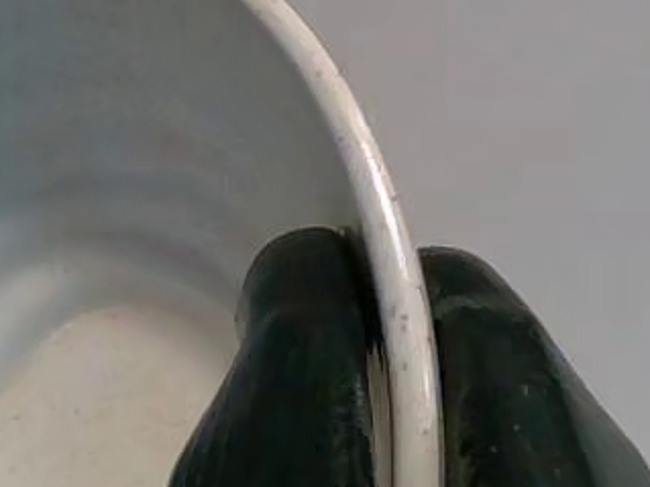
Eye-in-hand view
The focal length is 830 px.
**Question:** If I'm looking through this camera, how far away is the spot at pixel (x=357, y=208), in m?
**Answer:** 0.079m

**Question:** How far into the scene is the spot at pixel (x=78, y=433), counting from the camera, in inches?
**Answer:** 5.7in

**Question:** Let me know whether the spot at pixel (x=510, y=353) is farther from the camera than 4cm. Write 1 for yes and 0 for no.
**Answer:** 1

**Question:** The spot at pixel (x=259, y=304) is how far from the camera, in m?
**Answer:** 0.078m

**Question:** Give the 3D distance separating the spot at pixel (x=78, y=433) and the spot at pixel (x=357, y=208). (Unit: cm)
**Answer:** 8.8cm

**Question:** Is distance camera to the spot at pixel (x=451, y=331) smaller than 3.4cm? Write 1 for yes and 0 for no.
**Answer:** 0

